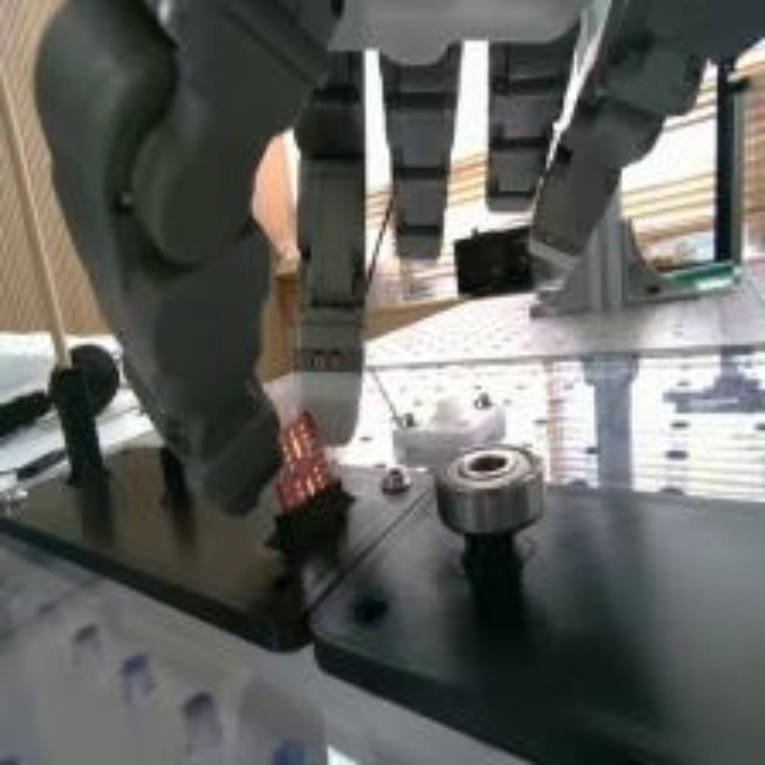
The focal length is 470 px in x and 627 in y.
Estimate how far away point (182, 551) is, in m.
0.138
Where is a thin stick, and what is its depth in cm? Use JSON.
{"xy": [42, 278], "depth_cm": 20.9}
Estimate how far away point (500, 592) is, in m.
0.096
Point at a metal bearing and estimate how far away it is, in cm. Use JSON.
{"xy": [486, 490], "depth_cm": 9.4}
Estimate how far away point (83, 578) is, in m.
0.150
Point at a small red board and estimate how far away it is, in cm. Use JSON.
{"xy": [305, 473], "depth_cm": 13.9}
